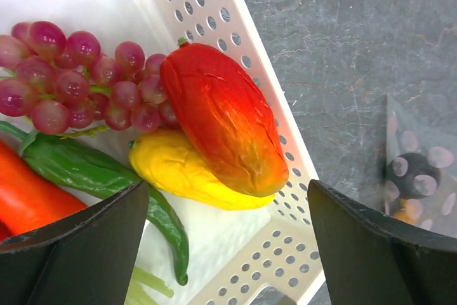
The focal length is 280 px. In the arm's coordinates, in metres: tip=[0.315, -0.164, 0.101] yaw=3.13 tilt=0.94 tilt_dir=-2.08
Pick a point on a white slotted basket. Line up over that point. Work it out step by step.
White slotted basket: pixel (254, 253)
Going straight down, the gripper lands at: (193, 176)
Gap right in the picture ≈ 0.076 m
Gap up in the picture ≈ -0.086 m
Picture right, in the arm's axes = (cos(yaw), sin(yaw)) = (cos(3.13), sin(3.13)) = (-1.000, 0.012)
Picture up, in the arm's axes = (-sin(yaw), cos(yaw)) = (-0.012, -1.000)
Move = gap right × picture right + gap up × picture up = 0.076 × (-1.000, 0.012) + (-0.086) × (-0.012, -1.000) = (-0.075, 0.087) m
Goal = tip + move = (0.315, -0.164) + (-0.075, 0.087) = (0.240, -0.077) m
Length of the move = √((-0.075)² + 0.087²) = 0.115 m
Lined up before the move (within 0.02 m)? 0.115 ≥ 0.02, so no
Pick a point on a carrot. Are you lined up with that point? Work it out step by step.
Carrot: pixel (20, 197)
Going straight down, the gripper lands at: (193, 176)
Gap right in the picture ≈ -0.095 m
Gap up in the picture ≈ -0.003 m
Picture right, in the arm's axes = (cos(yaw), sin(yaw)) = (cos(3.13), sin(3.13)) = (-1.000, 0.012)
Picture up, in the arm's axes = (-sin(yaw), cos(yaw)) = (-0.012, -1.000)
Move = gap right × picture right + gap up × picture up = -0.095 × (-1.000, 0.012) + (-0.003) × (-0.012, -1.000) = (0.095, 0.002) m
Goal = tip + move = (0.315, -0.164) + (0.095, 0.002) = (0.410, -0.162) m
Length of the move = √(0.095² + 0.002²) = 0.095 m
Lined up (within 0.02 m)? 0.095 ≥ 0.02, so no
